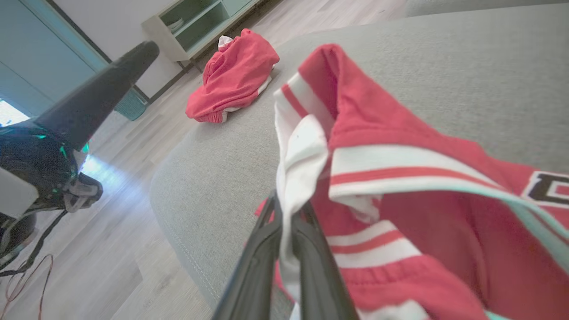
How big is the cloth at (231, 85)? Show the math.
Actual span ≈ 16.1 cm
Edge pixels: (213, 122), (257, 34)
Span in the image = sqrt((257 - 213)^2 + (122 - 34)^2) = 98 px
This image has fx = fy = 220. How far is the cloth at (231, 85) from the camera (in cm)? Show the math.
Distance = focal length * actual span / span in the image = 220 * 16.1 / 98 = 36.1 cm
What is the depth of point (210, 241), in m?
0.26
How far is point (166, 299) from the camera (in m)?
0.67
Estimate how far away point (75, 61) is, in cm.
175.6
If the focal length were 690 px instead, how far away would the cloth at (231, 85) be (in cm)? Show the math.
Distance = focal length * actual span / span in the image = 690 * 16.1 / 98 = 113.4 cm
